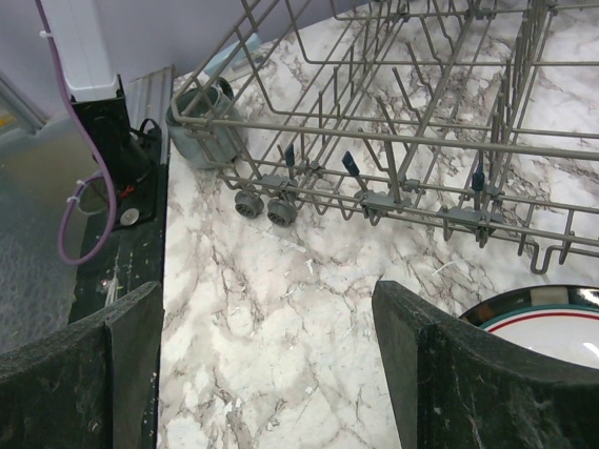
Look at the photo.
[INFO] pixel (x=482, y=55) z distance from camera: 55.8 cm
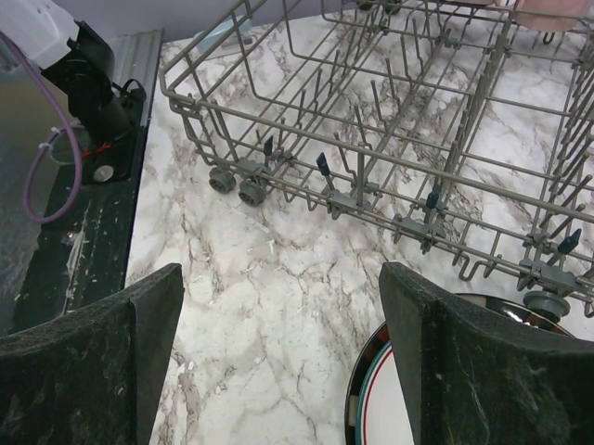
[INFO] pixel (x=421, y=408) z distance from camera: 10.3 cm
